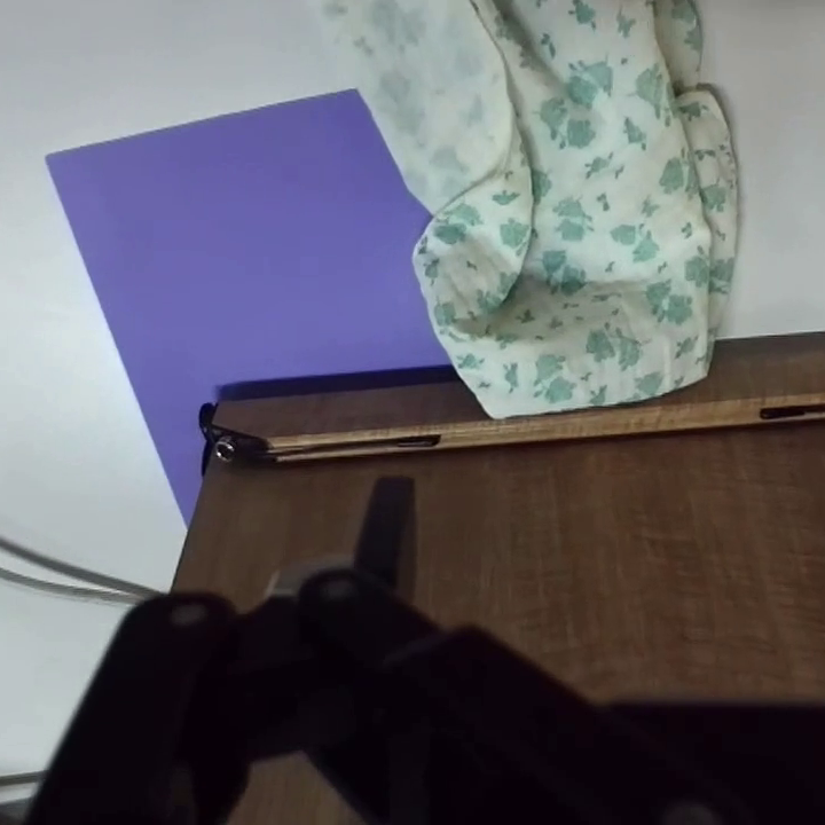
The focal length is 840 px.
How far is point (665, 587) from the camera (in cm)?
35.2
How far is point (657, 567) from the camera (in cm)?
35.8
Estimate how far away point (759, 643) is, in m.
0.33
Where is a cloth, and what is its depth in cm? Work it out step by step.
Location: (552, 124)
Opposite edges: (431, 212), (729, 132)
Apparent size = sqrt((729 - 431)**2 + (212 - 132)**2) = 309 px
Physical size ~ 14.0 cm
Distance = focal length * physical size / apparent size = 840 * 14.0 / 309 = 38.1 cm
